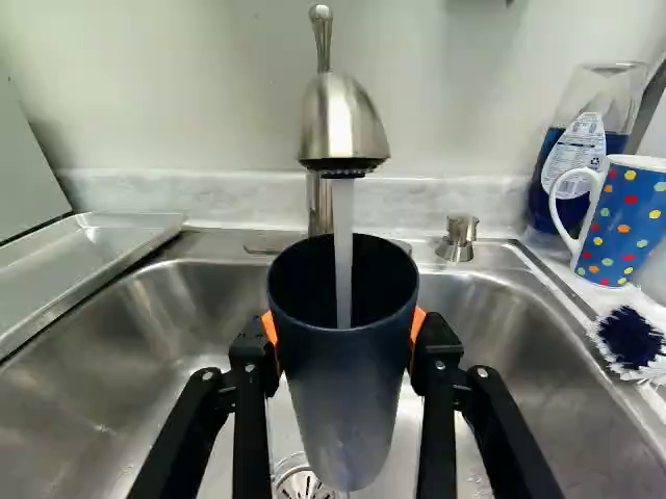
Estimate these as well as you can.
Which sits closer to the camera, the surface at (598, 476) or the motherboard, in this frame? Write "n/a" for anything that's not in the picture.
n/a
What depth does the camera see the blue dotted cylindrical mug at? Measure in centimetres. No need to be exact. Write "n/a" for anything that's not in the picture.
26 centimeters
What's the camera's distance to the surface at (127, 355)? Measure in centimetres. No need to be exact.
33 centimeters
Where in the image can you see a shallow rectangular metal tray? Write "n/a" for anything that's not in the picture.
(83, 261)
